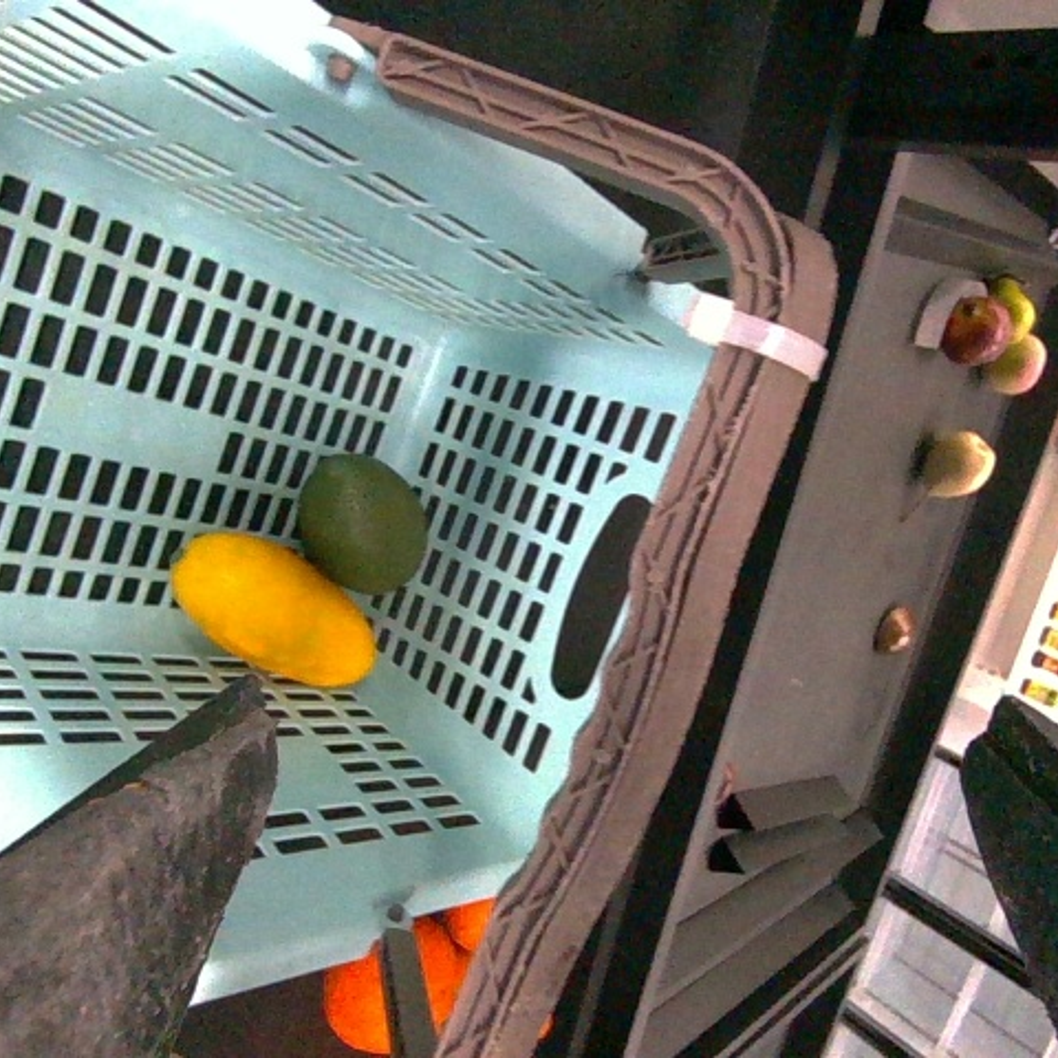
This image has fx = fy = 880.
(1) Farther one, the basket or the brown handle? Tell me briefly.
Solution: The basket is further away.
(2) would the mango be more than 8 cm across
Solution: Nope
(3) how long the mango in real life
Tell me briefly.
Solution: Around 11.2 cm long.
